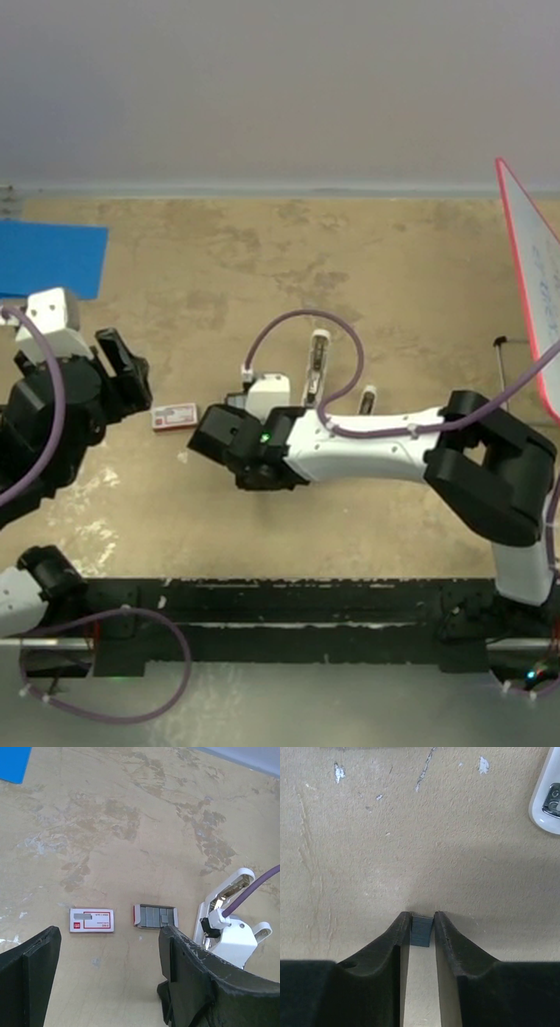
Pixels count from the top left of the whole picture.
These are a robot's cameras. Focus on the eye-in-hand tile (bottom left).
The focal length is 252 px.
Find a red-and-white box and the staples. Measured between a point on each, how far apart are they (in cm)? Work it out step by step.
Red-and-white box: at (92, 920), depth ≈ 39.2 cm
Staples: at (155, 916), depth ≈ 43.6 cm
Offset in the image plane ≈ 10.5 cm
Depth offset = 43.6 − 39.2 = 4.4 cm
Distance = √(offset in the image plane² + depth offset²) = √(10.5² + 4.4²) = 11.4 cm
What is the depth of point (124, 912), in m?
0.429
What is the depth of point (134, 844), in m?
0.475
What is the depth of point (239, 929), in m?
0.293
